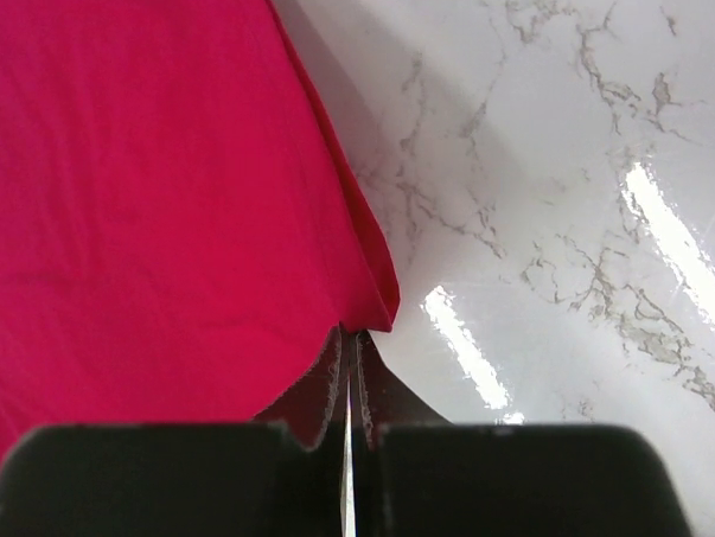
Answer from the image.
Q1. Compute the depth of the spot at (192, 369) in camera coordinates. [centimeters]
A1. Around 30.5 centimeters.

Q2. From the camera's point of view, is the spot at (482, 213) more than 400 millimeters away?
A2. no

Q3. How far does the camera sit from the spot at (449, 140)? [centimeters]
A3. The camera is 19.9 centimeters from the spot at (449, 140).

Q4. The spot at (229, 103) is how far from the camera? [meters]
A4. 0.241 meters.

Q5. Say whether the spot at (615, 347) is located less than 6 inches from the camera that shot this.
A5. no

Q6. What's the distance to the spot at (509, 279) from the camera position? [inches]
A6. Depth: 8.0 inches.

